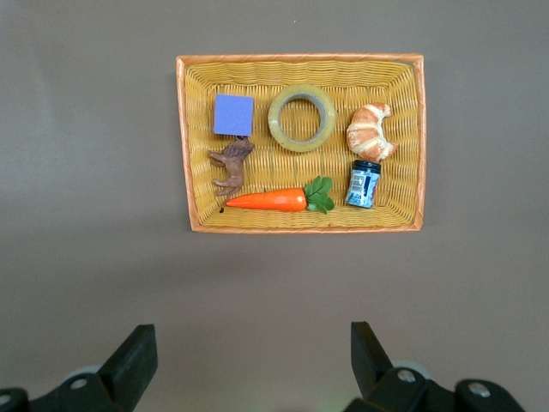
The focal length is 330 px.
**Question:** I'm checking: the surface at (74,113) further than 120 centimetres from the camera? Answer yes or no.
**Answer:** No.

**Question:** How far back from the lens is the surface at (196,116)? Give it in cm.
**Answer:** ~55.2 centimetres.

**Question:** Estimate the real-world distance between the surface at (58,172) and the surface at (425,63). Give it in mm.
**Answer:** ~686 millimetres.

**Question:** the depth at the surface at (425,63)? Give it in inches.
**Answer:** ~22.8 inches.

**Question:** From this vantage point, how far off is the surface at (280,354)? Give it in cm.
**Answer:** ~64.1 centimetres.

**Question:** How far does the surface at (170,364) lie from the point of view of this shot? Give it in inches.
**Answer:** ~25.3 inches.

